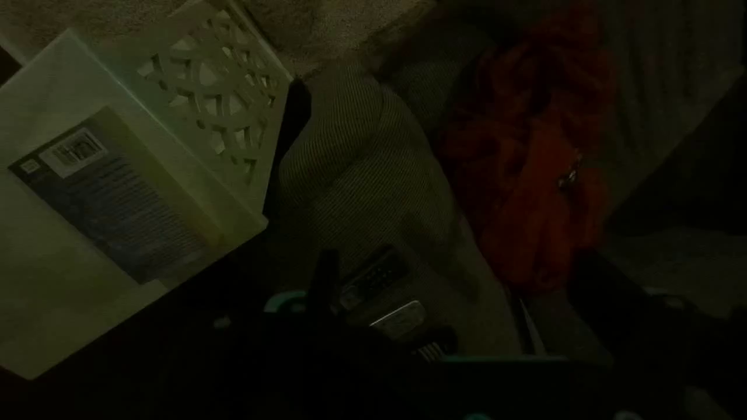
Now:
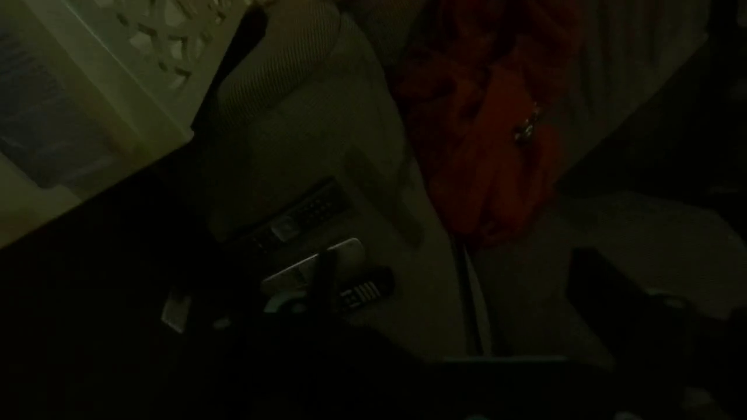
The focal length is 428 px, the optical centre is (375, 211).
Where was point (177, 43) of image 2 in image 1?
[240, 133]
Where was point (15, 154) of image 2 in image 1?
[117, 257]
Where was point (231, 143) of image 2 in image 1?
[295, 221]
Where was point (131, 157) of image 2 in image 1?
[215, 249]
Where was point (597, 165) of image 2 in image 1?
[645, 201]
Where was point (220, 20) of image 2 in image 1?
[271, 101]
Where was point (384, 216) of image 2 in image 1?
[441, 276]
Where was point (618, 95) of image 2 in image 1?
[659, 133]
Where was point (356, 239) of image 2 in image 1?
[416, 301]
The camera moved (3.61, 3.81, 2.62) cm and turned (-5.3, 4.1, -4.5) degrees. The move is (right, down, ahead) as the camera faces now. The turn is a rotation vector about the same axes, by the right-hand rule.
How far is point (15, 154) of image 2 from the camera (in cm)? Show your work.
In image 1: (117, 257)
Lens distortion: small
Corrected for the turn = (117, 257) rotated by (5.3, -4.1, 4.5) degrees = (73, 196)
Disparity in x = 73 - 15 = 58 px
Pixels from centre = 73 - 375 = -302 px
Depth = (focal length * move right - pixels from centre * move ahead) / disparity = (428 * 3.61 - (-302) * 2.62) / 58 = (1545.08 - (-791.24)) / 58 = 2336.32 / 58 = 40.3 cm
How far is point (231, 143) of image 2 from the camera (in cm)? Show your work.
In image 1: (295, 221)
Lens distortion: small
Corrected for the turn = (295, 221) rotated by (5.3, -4.1, 4.5) degrees = (264, 174)
Disparity in x = 264 - 231 = 33 px
Pixels from centre = 264 - 375 = -111 px
Depth = (focal length * move right - pixels from centre * move ahead) / disparity = (428 * 3.61 - (-111) * 2.62) / 33 = (1545.08 - (-290.82)) / 33 = 1835.9 / 33 = 55.6 cm
